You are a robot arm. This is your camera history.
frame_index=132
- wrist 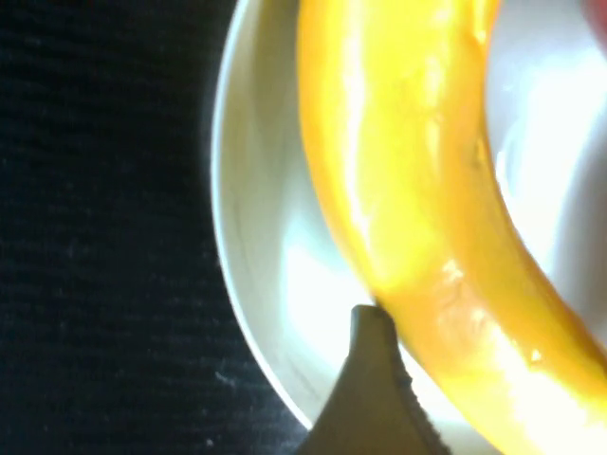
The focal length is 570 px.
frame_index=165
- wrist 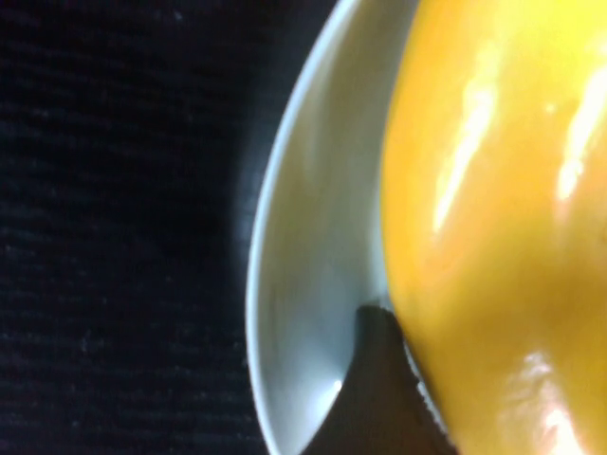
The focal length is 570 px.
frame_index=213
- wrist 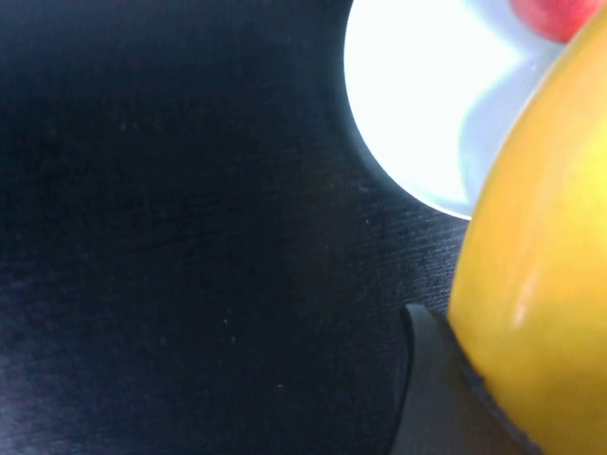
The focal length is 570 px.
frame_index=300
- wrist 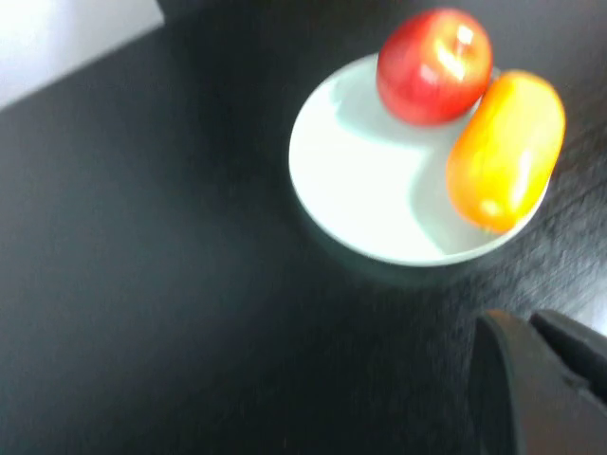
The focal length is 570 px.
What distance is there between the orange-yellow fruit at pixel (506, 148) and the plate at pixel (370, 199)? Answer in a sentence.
Measured point to point, the orange-yellow fruit at pixel (506, 148) and the plate at pixel (370, 199) are 10.0 cm apart.
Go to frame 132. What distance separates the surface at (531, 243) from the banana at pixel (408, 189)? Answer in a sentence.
The estimated distance from the banana at pixel (408, 189) to the surface at (531, 243) is 5.9 cm.
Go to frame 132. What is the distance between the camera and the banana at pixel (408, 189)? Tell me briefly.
The depth of the banana at pixel (408, 189) is 10.1 cm.
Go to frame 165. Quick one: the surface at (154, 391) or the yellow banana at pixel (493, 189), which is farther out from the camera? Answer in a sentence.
For the yellow banana at pixel (493, 189) versus the surface at (154, 391), the deeper object is the surface at (154, 391).
